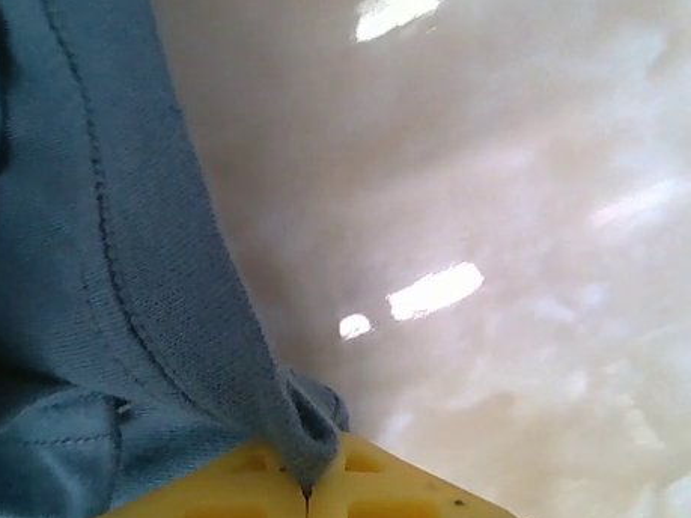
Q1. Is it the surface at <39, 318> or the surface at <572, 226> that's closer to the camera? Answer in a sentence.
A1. Between the surface at <39, 318> and the surface at <572, 226>, the one more in the foreground is the surface at <39, 318>.

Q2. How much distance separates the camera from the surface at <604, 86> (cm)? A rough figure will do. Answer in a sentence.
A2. From the viewpoint of this photo, the surface at <604, 86> is 13 cm away.

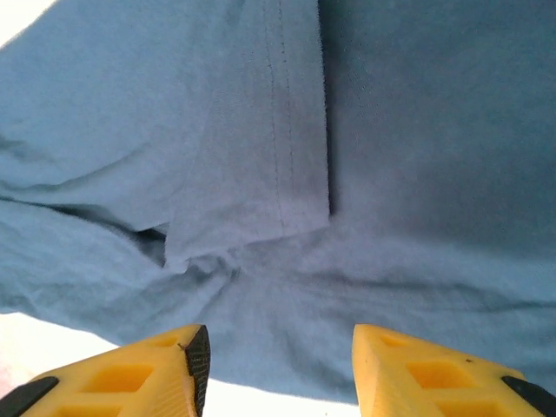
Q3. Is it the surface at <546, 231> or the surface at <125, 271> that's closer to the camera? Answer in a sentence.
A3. Between the surface at <546, 231> and the surface at <125, 271>, the one more in the foreground is the surface at <546, 231>.

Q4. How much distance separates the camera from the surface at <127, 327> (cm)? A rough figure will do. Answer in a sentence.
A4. From the viewpoint of this photo, the surface at <127, 327> is 25 cm away.

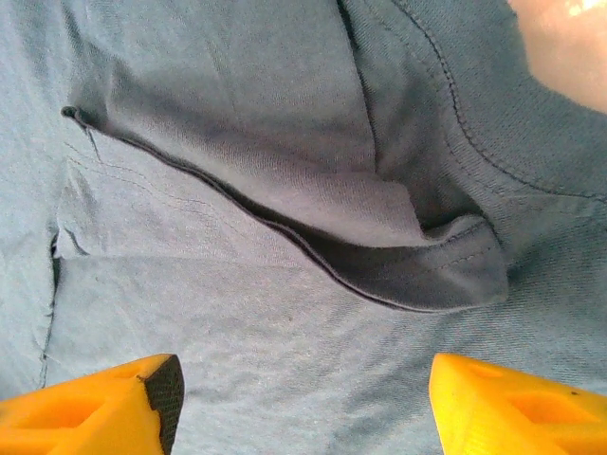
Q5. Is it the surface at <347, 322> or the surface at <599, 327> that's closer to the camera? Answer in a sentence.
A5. Between the surface at <347, 322> and the surface at <599, 327>, the one more in the foreground is the surface at <599, 327>.

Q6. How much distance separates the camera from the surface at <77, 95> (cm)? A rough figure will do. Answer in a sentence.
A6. From the viewpoint of this photo, the surface at <77, 95> is 16 cm away.

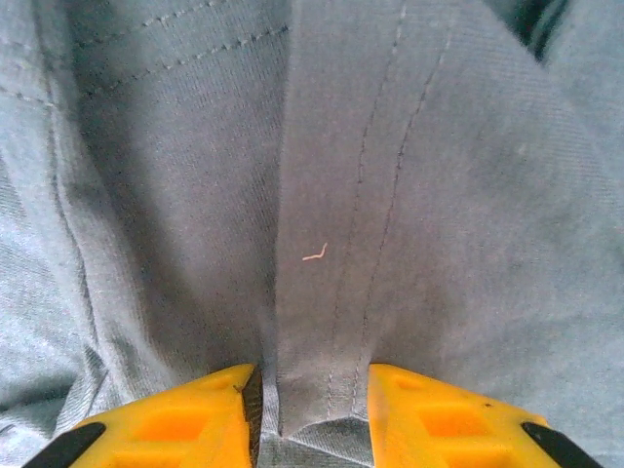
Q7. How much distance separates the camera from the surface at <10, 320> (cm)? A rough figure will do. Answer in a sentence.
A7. From the viewpoint of this photo, the surface at <10, 320> is 9 cm away.

